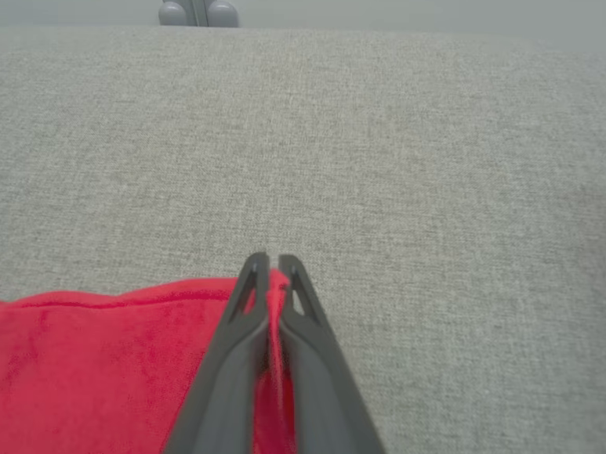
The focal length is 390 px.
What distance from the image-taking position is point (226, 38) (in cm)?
24.6

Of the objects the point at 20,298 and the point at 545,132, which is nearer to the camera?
the point at 20,298

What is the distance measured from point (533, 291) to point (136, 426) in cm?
14.7

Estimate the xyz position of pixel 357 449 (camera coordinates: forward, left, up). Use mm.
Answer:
(58, -8, -33)

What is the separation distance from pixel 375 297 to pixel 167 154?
114mm

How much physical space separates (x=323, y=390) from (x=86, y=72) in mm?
235

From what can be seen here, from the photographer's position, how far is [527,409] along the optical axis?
5.13 inches

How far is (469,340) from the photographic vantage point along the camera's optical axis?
0.461ft

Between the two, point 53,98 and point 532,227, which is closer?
point 532,227

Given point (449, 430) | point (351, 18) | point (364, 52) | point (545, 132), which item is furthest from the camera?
point (351, 18)

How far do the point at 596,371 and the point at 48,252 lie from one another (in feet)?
0.681

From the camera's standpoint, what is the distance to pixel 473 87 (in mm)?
221

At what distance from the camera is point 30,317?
0.129 meters

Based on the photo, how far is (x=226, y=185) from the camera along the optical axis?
170mm

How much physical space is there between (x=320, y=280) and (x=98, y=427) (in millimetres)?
90

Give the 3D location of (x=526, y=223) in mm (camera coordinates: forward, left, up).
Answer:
(169, -91, 1)

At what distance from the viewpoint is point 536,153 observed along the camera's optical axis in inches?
7.55

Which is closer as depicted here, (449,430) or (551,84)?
(449,430)

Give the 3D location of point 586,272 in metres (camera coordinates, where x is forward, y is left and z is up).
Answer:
(0.158, -0.109, -0.017)

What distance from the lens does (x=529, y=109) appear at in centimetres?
21.2

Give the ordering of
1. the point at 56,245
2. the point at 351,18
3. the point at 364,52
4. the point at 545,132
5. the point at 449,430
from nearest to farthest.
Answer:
the point at 449,430, the point at 56,245, the point at 545,132, the point at 364,52, the point at 351,18

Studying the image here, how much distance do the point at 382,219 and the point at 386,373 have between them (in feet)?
0.202

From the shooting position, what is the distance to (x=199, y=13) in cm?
52.3
